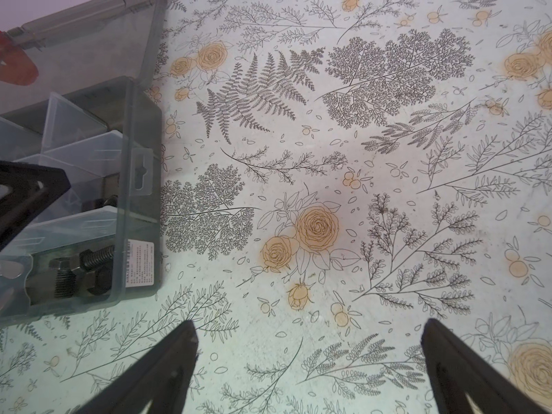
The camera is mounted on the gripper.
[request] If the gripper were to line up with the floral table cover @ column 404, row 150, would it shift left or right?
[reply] right
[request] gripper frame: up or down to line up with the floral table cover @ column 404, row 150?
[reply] up
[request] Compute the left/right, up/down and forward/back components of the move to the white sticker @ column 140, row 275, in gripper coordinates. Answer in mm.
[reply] left 137 millimetres, down 49 millimetres, forward 84 millimetres
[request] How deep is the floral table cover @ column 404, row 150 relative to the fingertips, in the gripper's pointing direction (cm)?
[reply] 14.9 centimetres
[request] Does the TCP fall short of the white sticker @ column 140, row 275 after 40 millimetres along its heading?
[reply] yes
